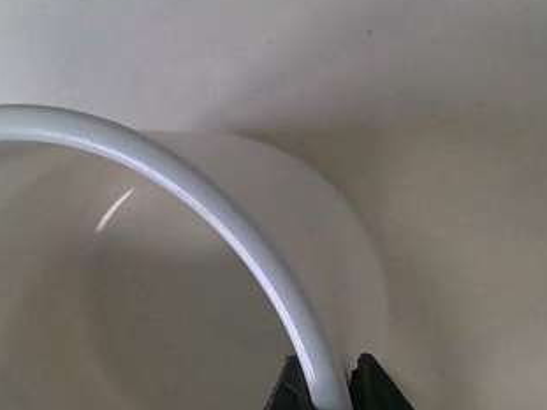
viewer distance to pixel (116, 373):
18.1 cm
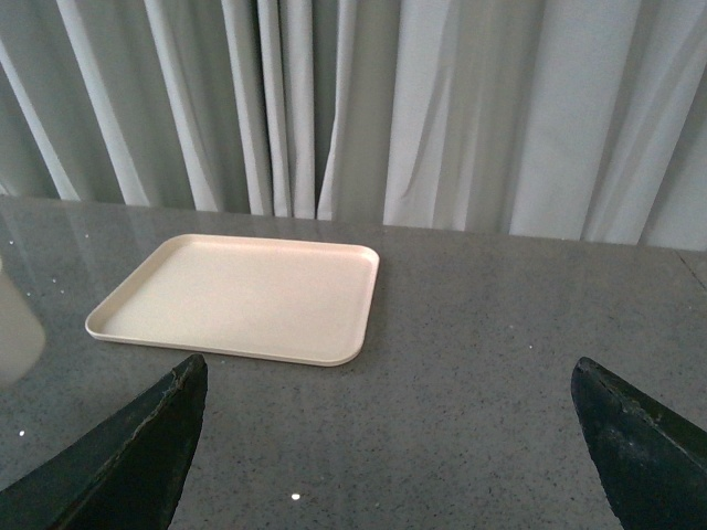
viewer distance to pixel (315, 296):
52.6 cm
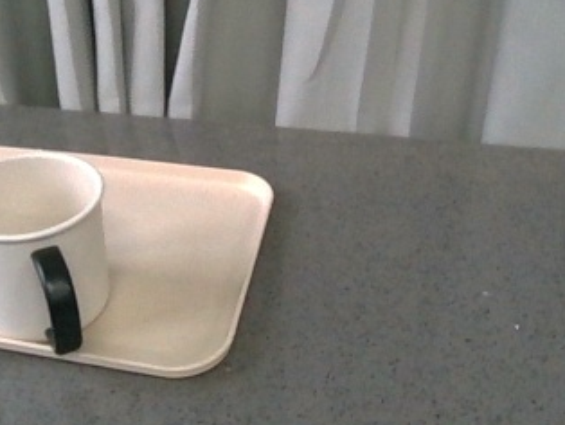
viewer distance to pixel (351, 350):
43.7 cm
